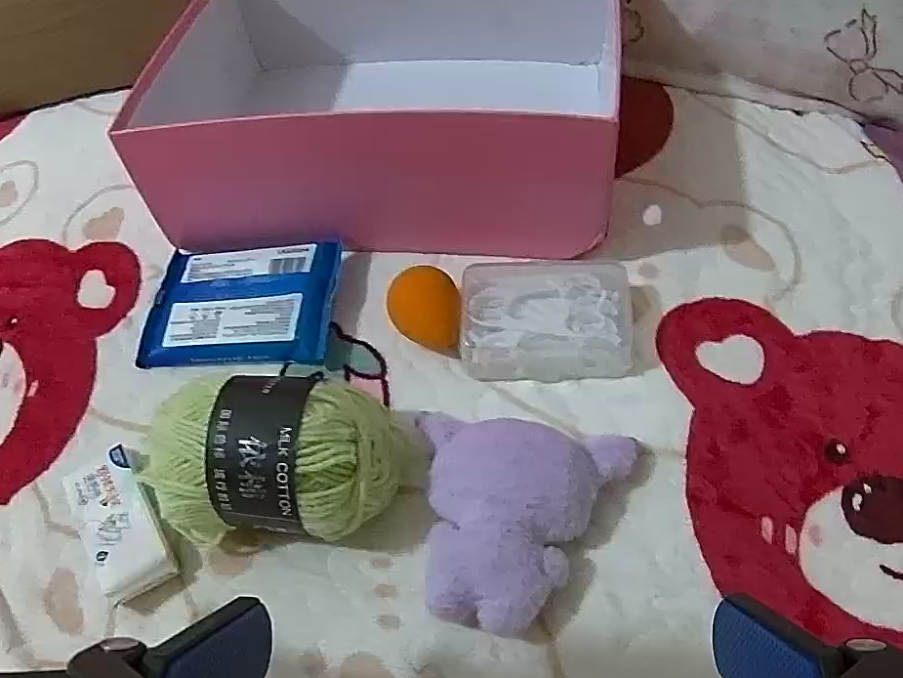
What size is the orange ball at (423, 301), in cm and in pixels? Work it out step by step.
Physical size: about 4.5 cm
Edges: (423, 265), (423, 345)
Apparent size = 345 - 265 = 80 px
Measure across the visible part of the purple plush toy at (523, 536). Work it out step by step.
Physical size: about 10.0 cm
Edges: (518, 634), (529, 421)
Apparent size = sqrt((529 - 518)^2 + (634 - 421)^2) = 213 px
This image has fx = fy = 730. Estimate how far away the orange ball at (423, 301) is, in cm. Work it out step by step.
Depth = focal length * physical size / apparent size = 730 * 4.5 / 80 = 41.1 cm
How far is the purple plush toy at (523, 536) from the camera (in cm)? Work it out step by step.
Depth = focal length * physical size / apparent size = 730 * 10.0 / 213 = 34.3 cm
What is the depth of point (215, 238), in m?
0.437
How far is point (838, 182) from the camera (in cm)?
43.8
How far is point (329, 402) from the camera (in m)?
0.321
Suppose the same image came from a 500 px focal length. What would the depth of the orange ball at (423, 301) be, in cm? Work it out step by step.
Depth = focal length * physical size / apparent size = 500 * 4.5 / 80 = 28.1 cm
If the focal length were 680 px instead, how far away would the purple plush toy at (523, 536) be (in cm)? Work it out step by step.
Depth = focal length * physical size / apparent size = 680 * 10.0 / 213 = 31.9 cm
